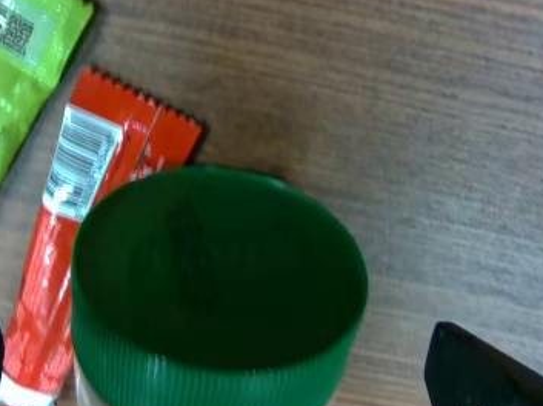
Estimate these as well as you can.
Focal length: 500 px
I'm trying to aim at the small red packet — tell me the sideways and up/down shift. In inches, please. Round it. 1 inch left, 1 inch up
Tell me whether the jaws would still fall short of the small red packet once pushed 5 inches along their axis. No
Say whether the green cap at (220,283) is less than 1 inch from the pincer tips. Yes
